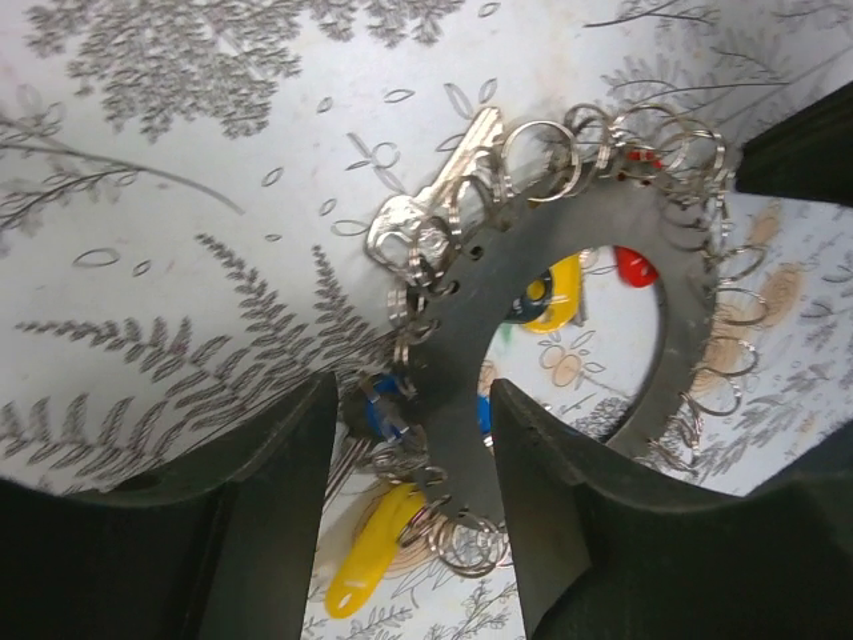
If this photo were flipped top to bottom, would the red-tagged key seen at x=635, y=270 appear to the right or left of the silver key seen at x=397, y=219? right
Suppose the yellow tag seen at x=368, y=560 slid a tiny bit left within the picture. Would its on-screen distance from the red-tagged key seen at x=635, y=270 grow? yes
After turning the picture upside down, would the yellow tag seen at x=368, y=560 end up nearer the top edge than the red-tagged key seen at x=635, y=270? yes
